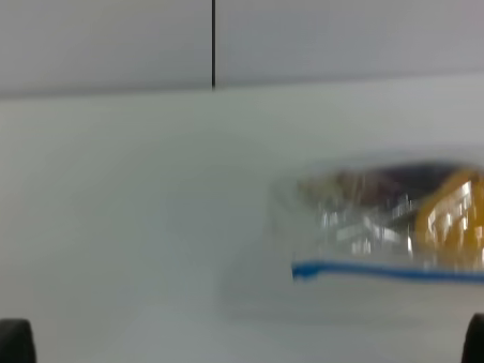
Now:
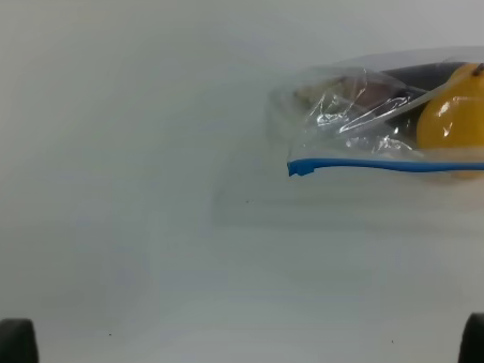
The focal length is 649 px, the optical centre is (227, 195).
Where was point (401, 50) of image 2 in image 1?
[397, 148]
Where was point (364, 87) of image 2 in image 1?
[363, 187]
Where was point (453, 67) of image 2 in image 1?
[447, 172]
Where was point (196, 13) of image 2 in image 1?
[202, 108]
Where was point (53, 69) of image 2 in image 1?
[66, 166]
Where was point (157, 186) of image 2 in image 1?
[166, 288]
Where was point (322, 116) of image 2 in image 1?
[325, 217]
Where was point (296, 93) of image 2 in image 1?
[298, 191]
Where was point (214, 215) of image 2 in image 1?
[221, 319]
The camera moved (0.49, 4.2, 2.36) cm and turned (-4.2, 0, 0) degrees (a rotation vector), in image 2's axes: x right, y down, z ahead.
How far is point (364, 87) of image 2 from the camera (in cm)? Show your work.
Match in image 1: (363, 187)
Lens distortion: small
Without the rotation = (363, 187) rotated by (4.2, 0, 0) degrees = (363, 139)
Shift in y = 139 - 87 = 52 px
Pixels from centre = 139 - 195 = -56 px
Depth = (focal length × move down - pixels from centre × move ahead) / shift = (649 × 4.2 - (-56) × 2.36) / 52 = (2725.8 - (-132.16)) / 52 = 2857.96 / 52 = 55.0 cm
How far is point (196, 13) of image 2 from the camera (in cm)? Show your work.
Match in image 1: (202, 108)
Lens distortion: small
Without the rotation = (202, 108) rotated by (4.2, 0, 0) degrees = (202, 59)
Shift in y = 59 - 13 = 46 px
Pixels from centre = 59 - 195 = -136 px
Depth = (focal length × move down - pixels from centre × move ahead) / shift = (649 × 4.2 - (-136) × 2.36) / 46 = (2725.8 - (-320.96)) / 46 = 3046.76 / 46 = 66.2 cm
